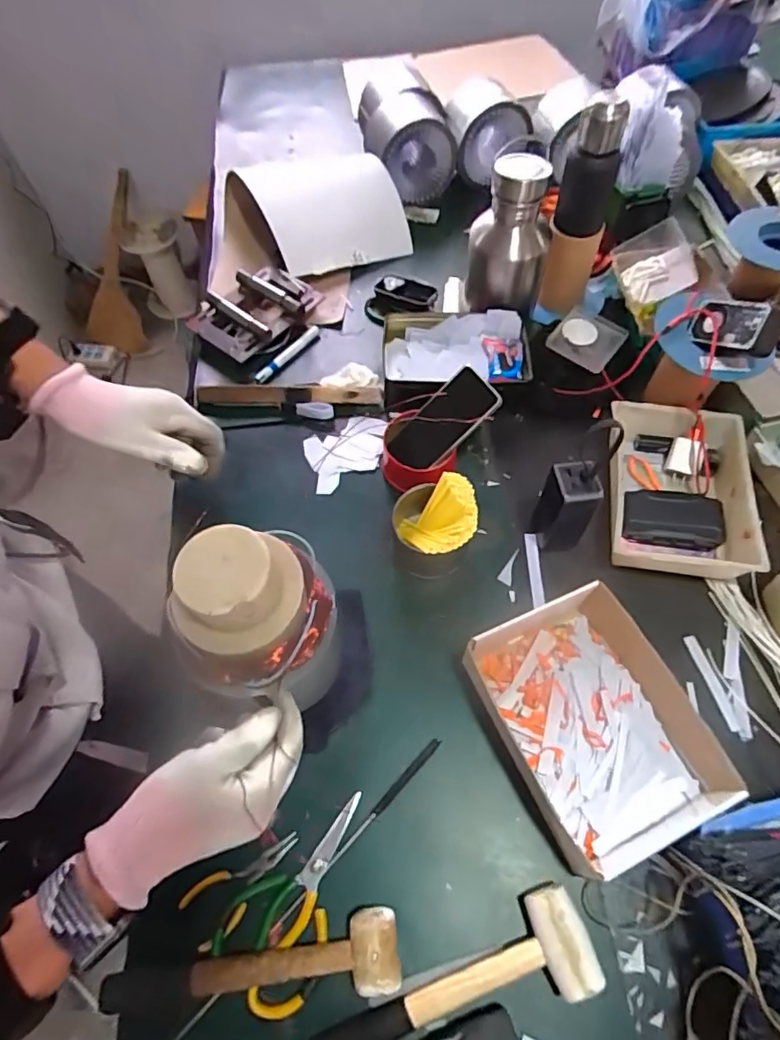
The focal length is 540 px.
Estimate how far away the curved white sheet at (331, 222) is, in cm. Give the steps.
Opposite edges: (227, 176), (412, 253)
True size ≈ 37.3 cm
Size in the image = √((412 − 227)² + (253 − 176)²) = 200 px
Depth = focal length × true size / size in the image = 540 × 37.3 / 200 = 100.7 cm
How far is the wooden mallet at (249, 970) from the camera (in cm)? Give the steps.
Opposite edges: (102, 982), (400, 960)
True size ≈ 27.2 cm
Size in the image = √((400 − 102)² + (982 − 960)²) = 299 px
Depth = focal length × true size / size in the image = 540 × 27.2 / 299 = 49.1 cm
